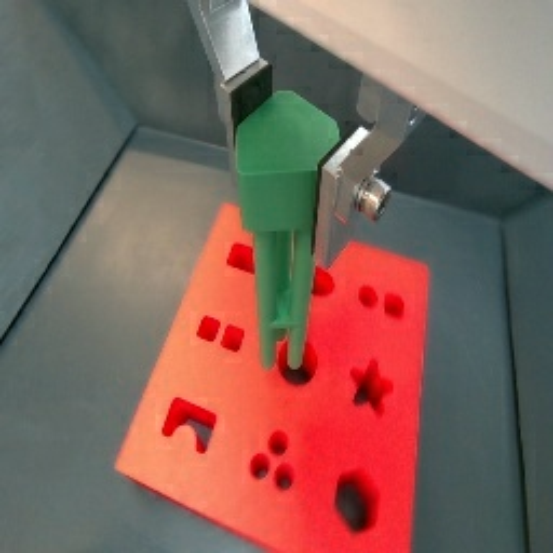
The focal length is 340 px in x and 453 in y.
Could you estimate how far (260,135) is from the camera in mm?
133

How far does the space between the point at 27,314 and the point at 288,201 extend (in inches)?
15.38

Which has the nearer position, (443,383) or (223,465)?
(223,465)

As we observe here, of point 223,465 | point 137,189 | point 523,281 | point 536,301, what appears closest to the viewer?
point 223,465

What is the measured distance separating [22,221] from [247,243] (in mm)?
274

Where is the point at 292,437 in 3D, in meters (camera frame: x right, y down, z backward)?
(0.018, 0.100, -0.277)

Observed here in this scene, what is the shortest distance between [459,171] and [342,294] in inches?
8.16

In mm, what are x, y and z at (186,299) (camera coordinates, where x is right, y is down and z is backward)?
(-83, 17, -335)

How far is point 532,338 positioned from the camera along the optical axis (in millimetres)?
331

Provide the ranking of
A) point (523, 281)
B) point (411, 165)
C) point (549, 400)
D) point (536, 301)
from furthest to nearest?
point (411, 165), point (523, 281), point (536, 301), point (549, 400)

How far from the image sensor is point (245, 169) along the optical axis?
0.411 ft

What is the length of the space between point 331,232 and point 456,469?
0.281 metres

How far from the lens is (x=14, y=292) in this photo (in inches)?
15.12

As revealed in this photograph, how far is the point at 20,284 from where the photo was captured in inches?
15.33

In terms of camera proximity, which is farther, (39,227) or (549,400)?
(39,227)

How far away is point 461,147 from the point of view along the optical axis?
38.8 centimetres

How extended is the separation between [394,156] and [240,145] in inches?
13.52

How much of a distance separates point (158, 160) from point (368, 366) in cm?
36.6

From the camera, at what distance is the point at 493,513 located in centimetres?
29.4

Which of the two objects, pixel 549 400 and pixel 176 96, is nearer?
pixel 549 400

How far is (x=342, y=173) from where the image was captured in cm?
10.7

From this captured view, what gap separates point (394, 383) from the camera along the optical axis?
0.294 meters

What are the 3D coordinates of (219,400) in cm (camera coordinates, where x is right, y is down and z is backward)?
(-4.4, 8.1, -29.1)
